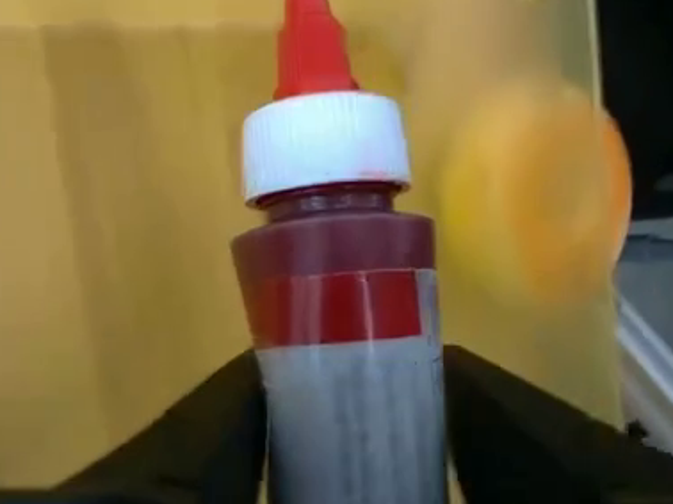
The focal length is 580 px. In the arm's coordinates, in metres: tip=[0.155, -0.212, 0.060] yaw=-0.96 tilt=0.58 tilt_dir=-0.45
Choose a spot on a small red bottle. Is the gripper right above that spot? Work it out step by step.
Small red bottle: pixel (333, 266)
Going straight down, the gripper lands at: (230, 318)
Error right in the image ≈ -0.019 m, ignoring height (the point only appears right of the landing spot because of the viewpoint)
Error up in the image ≈ 0.021 m
Image right, in the arm's axes = (cos(yaw), sin(yaw)) = (cos(-0.96), sin(-0.96)) = (0.574, -0.819)
Image up, in the arm's axes = (-sin(yaw), cos(yaw)) = (0.819, 0.574)
Move = error right × image right + error up × image up = -0.019 × (0.574, -0.819) + 0.021 × (0.819, 0.574) = (0.006, 0.028) m
Goal = tip + move = (0.155, -0.212) + (0.006, 0.028) = (0.161, -0.184) m
Length of the move = √(0.006² + 0.028²) = 0.029 m
Lined up (within 0.02 m)? 0.029 ≥ 0.02, so no
